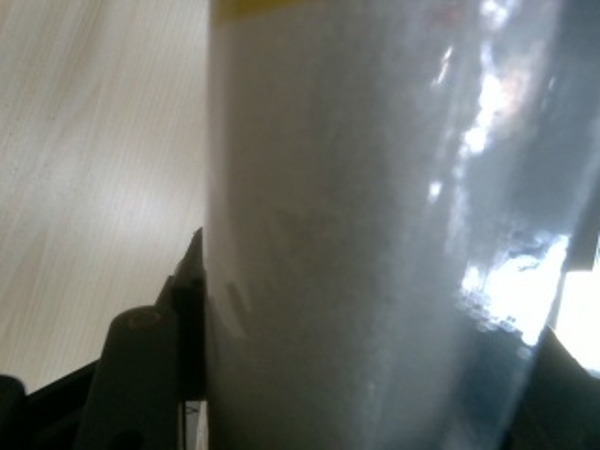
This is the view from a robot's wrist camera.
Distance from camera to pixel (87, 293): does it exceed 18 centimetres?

yes

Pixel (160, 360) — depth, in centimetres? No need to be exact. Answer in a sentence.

In camera coordinates, pixel (160, 360) has a depth of 6 centimetres.

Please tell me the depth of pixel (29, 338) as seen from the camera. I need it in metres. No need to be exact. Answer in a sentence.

The distance between the lens and pixel (29, 338) is 0.19 metres.

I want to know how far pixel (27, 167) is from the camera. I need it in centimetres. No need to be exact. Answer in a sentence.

The distance between the lens and pixel (27, 167) is 18 centimetres.

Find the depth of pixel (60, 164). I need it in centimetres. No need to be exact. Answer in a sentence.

Pixel (60, 164) has a depth from the camera of 20 centimetres.

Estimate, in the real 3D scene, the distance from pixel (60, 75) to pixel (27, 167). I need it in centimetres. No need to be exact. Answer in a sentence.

From pixel (60, 75) to pixel (27, 167) it is 5 centimetres.

